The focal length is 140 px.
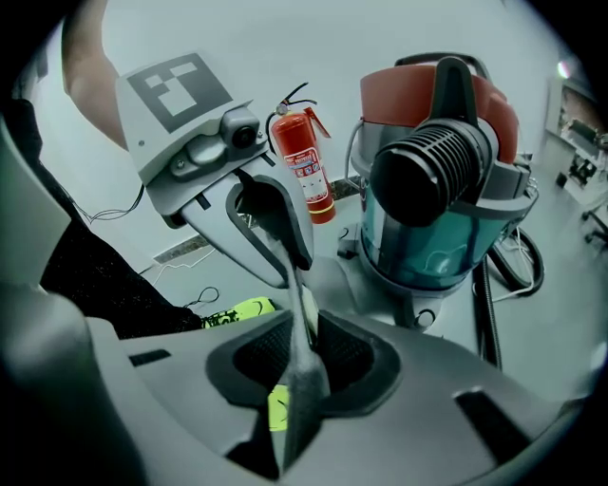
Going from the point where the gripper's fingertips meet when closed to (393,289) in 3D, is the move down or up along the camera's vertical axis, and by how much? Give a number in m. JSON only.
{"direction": "down", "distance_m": 0.055}

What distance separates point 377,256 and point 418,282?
10.1 cm

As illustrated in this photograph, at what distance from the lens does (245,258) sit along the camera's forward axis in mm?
94

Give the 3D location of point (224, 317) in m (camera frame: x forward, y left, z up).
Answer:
(0.349, 0.230, -0.221)

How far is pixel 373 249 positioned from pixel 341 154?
1.460ft

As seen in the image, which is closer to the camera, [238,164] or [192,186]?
[192,186]

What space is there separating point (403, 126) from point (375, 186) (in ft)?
0.343

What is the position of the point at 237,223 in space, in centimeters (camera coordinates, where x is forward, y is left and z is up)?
(9.4, 4.7, 1.2)

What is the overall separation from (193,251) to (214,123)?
101.3 cm

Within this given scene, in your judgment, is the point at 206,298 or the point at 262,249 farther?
the point at 206,298

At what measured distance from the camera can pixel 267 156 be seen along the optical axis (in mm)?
118

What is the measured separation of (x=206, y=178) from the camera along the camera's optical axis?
0.086 m

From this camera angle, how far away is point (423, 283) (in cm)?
22.7

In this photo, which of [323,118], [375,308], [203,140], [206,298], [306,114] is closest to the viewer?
[203,140]

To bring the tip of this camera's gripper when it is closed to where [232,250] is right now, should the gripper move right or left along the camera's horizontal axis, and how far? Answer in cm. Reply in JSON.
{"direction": "left", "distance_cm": 4.2}

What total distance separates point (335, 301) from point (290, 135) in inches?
19.52

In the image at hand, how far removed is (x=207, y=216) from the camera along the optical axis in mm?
85

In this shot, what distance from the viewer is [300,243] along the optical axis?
0.127m

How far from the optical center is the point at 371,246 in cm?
29.9

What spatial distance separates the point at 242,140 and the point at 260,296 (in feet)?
1.540

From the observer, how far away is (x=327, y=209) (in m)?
0.567

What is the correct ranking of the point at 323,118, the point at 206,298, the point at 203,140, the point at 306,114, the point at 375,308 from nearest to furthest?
1. the point at 203,140
2. the point at 375,308
3. the point at 306,114
4. the point at 323,118
5. the point at 206,298

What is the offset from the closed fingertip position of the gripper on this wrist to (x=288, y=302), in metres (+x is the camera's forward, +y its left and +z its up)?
(0.313, 0.043, -0.138)

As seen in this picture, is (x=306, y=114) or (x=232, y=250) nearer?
(x=232, y=250)

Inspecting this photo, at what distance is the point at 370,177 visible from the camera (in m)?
0.079

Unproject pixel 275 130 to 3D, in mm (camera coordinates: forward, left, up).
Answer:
(370, 91, 342)

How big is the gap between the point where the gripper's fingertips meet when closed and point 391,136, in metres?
0.198
